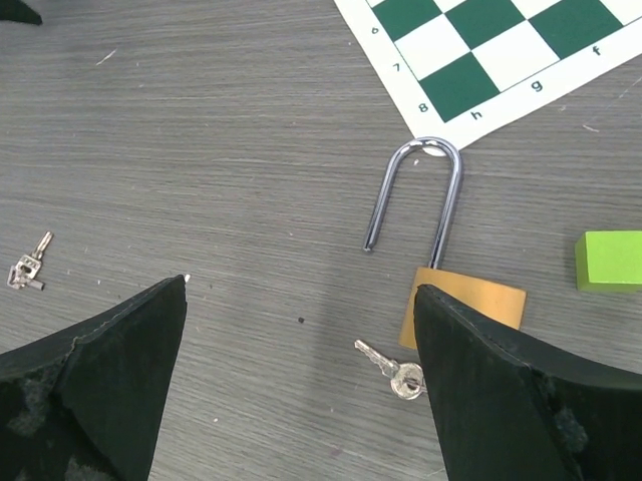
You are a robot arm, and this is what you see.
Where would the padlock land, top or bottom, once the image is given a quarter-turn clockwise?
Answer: Bottom
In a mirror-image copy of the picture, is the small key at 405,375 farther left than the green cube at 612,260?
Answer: No
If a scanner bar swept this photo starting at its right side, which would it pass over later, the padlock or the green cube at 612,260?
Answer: The padlock
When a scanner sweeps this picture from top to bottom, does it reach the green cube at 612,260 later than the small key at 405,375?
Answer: No
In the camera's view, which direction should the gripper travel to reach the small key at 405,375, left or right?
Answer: Right
